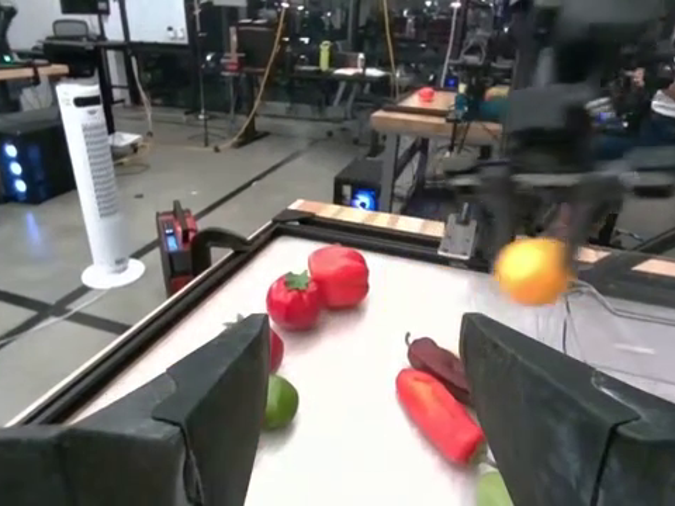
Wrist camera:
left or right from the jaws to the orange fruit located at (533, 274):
Right.
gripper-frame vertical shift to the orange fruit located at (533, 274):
Down: 71 millimeters.
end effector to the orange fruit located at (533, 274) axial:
215 millimeters.
